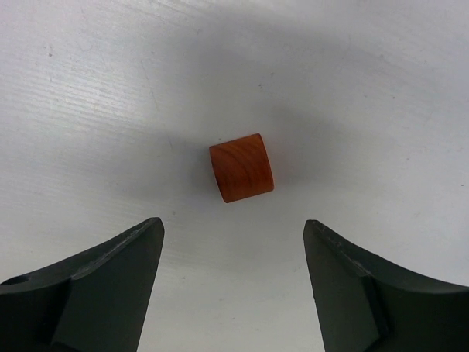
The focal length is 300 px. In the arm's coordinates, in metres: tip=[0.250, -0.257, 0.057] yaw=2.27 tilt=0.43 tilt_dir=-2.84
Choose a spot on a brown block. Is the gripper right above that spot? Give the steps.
Brown block: pixel (240, 160)
Going straight down, the gripper lands at: (227, 199)
Gap right in the picture ~ 0.007 m
Gap up in the picture ~ 0.023 m
Picture right, in the arm's axes = (cos(yaw), sin(yaw)) = (cos(2.27), sin(2.27)) = (-0.644, 0.765)
Picture up, in the arm's axes = (-sin(yaw), cos(yaw)) = (-0.765, -0.644)
Move = gap right * picture right + gap up * picture up = 0.007 * (-0.644, 0.765) + 0.023 * (-0.765, -0.644) = (-0.022, -0.009) m
New position = tip + move = (0.250, -0.257) + (-0.022, -0.009) = (0.228, -0.266) m
Distance to move = sqrt((-0.022)**2 + (-0.009)**2) = 0.024 m
Lined up (within 0.02 m)? 0.024 >= 0.02, so no
